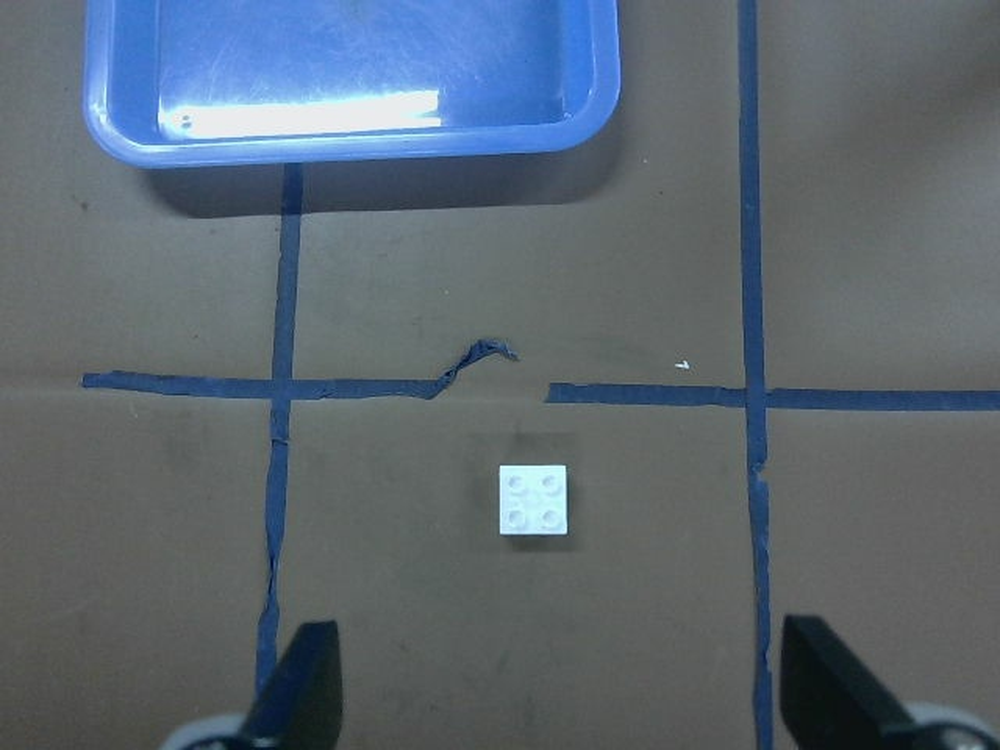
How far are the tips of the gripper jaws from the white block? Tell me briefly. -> Something like 17.8 cm.
